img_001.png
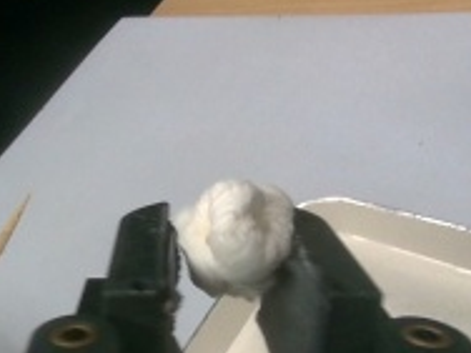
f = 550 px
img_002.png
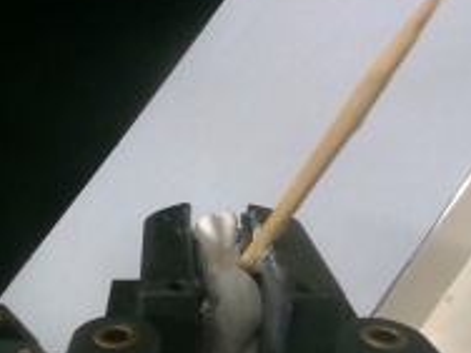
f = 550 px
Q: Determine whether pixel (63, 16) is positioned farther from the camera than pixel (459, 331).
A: Yes
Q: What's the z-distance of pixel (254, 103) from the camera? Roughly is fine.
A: About 37 cm
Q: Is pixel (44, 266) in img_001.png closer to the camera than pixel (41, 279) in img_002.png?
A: Yes
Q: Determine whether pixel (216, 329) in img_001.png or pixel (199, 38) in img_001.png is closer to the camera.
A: Pixel (216, 329) in img_001.png
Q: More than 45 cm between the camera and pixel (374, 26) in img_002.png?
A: No
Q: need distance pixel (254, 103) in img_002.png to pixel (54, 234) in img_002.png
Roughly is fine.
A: About 21 cm
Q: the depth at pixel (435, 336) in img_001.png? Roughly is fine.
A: About 7 cm
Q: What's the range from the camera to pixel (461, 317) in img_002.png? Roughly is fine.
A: About 20 cm
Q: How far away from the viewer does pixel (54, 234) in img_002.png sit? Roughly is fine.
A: About 45 cm
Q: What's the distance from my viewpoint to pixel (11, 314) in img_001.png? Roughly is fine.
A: About 33 cm
